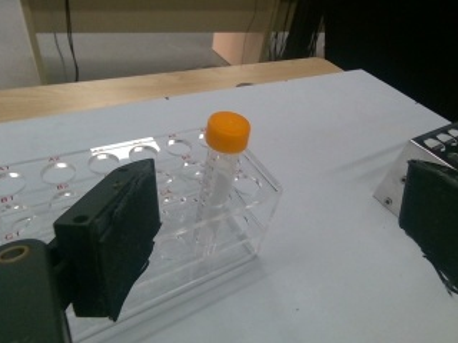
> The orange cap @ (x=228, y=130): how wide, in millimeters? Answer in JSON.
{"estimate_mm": 20}
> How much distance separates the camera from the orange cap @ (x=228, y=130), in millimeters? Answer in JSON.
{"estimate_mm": 145}
